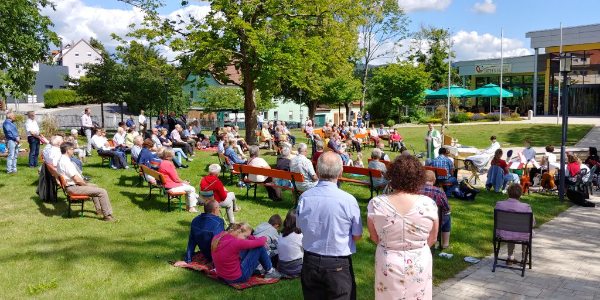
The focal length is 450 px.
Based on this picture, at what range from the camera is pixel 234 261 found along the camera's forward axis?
17.5ft

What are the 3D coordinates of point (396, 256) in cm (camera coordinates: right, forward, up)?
(73, 335, -80)

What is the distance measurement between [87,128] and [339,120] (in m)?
44.4

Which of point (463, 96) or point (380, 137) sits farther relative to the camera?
point (463, 96)

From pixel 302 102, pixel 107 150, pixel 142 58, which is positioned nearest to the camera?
pixel 107 150

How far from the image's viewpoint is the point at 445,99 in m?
45.9

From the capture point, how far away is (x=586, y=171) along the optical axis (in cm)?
1131

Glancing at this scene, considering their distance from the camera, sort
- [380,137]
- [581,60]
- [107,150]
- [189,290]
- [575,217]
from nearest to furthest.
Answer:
[189,290] < [575,217] < [107,150] < [380,137] < [581,60]

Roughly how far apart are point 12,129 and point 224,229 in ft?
28.4

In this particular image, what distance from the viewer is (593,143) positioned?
22.7m

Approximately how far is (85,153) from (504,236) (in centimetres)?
1281

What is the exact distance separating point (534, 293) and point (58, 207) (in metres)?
8.31

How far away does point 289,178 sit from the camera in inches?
368

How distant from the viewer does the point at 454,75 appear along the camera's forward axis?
58.9 meters

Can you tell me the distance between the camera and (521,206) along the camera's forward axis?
6.16 m

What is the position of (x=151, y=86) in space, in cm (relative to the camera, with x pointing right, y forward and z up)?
(-1040, 3119, 445)

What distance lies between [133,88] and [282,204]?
75.4 feet

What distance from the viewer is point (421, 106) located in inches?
1823

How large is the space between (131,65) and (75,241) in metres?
35.4

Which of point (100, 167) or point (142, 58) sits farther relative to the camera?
point (142, 58)

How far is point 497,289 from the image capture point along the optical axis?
5.58m

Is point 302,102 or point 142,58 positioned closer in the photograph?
point 142,58

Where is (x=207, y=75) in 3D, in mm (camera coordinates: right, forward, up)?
(-3517, 16984, 2825)
